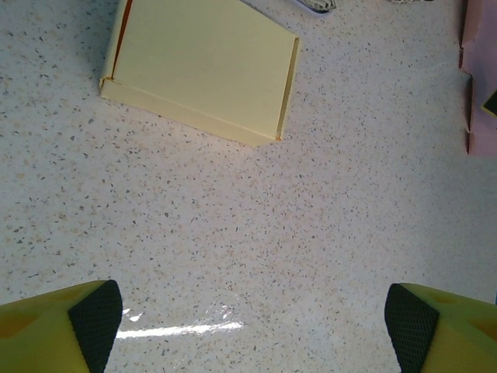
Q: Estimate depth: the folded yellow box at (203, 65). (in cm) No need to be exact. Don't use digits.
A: Twenty-three centimetres
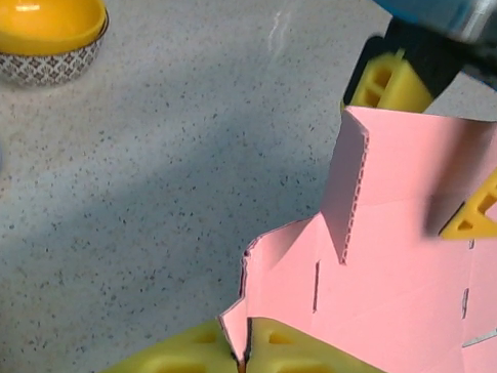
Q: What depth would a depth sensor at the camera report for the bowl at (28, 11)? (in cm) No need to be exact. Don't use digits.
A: Thirty-four centimetres
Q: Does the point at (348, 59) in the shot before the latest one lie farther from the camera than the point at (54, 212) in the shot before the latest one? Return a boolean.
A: True
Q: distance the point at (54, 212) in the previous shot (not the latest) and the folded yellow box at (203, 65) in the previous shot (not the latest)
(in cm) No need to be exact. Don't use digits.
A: Sixteen centimetres
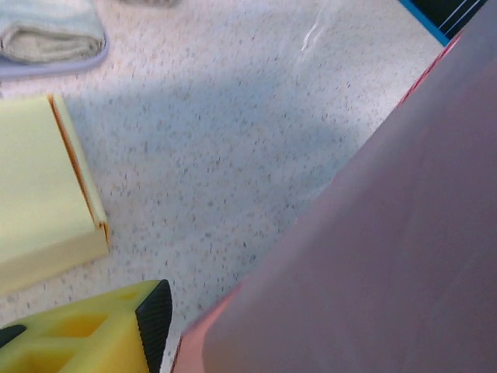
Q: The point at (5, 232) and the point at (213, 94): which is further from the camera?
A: The point at (213, 94)
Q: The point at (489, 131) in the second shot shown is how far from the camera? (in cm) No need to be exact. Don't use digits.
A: Eighteen centimetres
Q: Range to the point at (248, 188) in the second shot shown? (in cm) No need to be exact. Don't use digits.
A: Thirty-five centimetres
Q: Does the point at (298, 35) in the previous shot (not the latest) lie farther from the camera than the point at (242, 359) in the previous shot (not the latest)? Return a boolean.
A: True
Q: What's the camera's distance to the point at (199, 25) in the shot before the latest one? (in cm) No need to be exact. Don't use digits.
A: Forty-eight centimetres
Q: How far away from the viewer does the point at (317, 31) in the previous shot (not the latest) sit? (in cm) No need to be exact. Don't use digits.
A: Fifty-four centimetres
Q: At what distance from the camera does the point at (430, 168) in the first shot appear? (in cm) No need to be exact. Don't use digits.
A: Forty-eight centimetres
